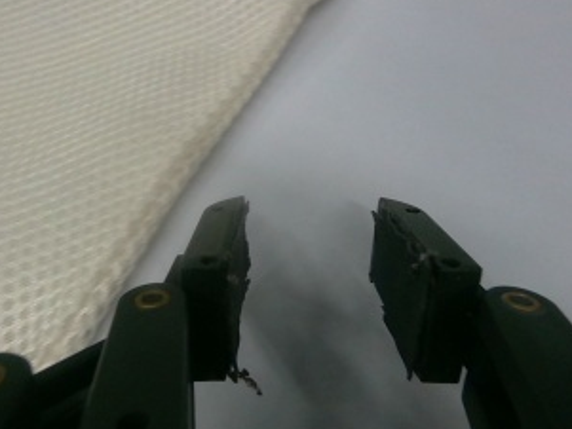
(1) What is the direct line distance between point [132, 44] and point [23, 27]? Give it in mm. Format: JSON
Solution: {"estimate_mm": 44}
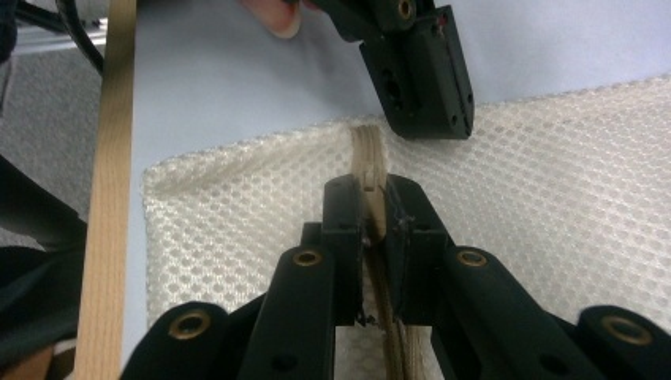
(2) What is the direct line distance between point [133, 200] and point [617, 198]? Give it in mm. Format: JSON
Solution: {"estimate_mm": 166}
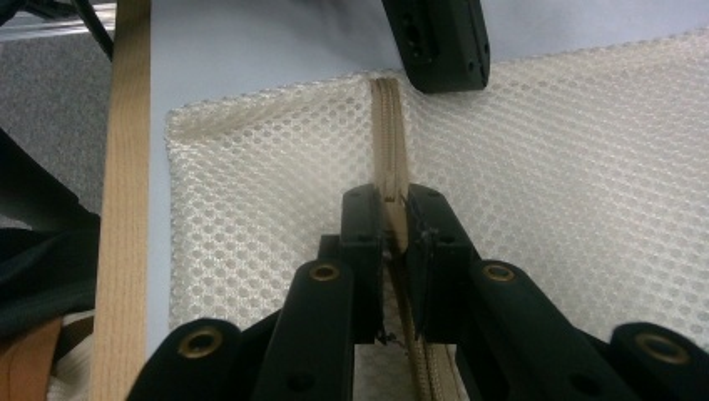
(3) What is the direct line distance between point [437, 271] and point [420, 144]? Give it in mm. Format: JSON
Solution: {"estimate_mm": 55}
